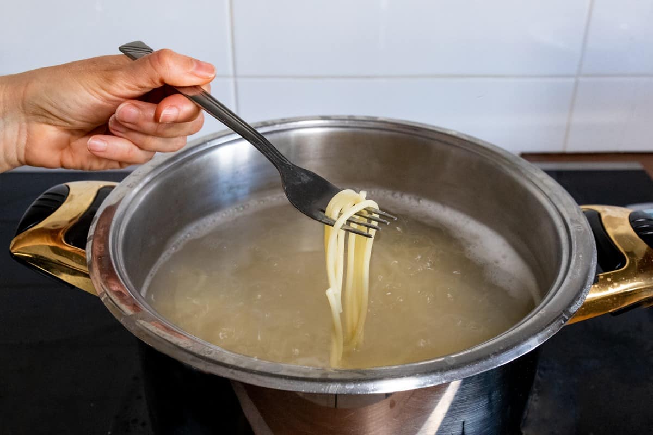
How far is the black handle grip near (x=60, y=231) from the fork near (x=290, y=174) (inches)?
5 in
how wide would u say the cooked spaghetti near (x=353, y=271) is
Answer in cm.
2 cm
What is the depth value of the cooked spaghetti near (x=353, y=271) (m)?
0.49 m
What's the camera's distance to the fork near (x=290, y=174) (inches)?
18 in
